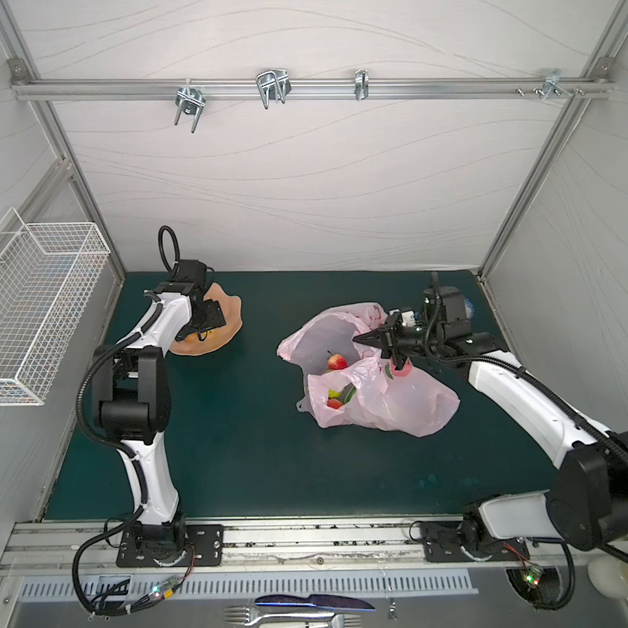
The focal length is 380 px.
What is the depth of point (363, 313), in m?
0.870
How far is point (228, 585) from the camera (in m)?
0.712
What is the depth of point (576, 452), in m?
0.430
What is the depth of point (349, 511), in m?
0.801
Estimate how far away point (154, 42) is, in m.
0.782
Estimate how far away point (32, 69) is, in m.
0.806
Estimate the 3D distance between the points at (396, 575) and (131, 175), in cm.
109.0
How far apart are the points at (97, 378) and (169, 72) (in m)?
0.669
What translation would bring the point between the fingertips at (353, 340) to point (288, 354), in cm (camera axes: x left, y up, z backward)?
13.8, -3.8, -7.3
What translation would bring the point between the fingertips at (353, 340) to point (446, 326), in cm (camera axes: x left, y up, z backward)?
-13.2, 3.7, 15.4
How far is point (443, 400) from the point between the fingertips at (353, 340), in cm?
23.8
